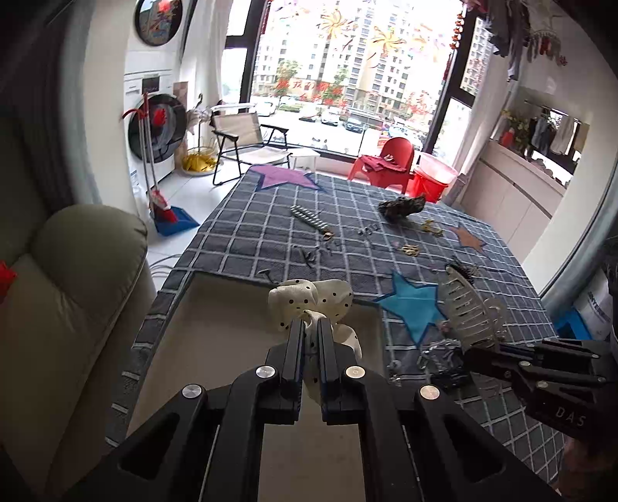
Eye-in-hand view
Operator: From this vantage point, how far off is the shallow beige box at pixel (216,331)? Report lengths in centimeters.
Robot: ~23 cm
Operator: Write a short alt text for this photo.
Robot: A black gripper holds a cream fabric piece with dark spots above a shallow beige box on a table with a checked cloth.
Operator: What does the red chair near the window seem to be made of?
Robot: Plastic, by the look of it
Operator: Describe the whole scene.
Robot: A table with a dark checked cloth holds star shapes, small scattered items and a shallow box, with black gripper arms reaching in from the bottom and right. A sofa is on the left, and behind the table are front-loading machines, chairs and a large window. Apartment buildings and parked cars can be seen outside.
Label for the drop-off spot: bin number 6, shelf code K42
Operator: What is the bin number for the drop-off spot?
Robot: The bin number is 6.
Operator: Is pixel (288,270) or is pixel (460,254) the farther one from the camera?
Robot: pixel (460,254)
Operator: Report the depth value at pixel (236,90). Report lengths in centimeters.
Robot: ~158 cm
